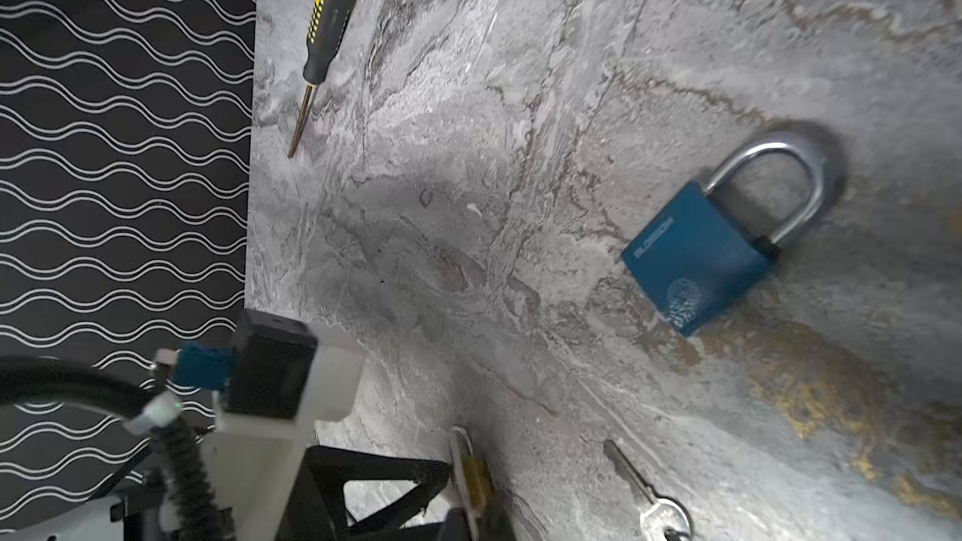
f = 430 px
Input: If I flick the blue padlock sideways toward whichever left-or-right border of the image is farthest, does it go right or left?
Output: left
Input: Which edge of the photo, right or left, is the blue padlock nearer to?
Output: right
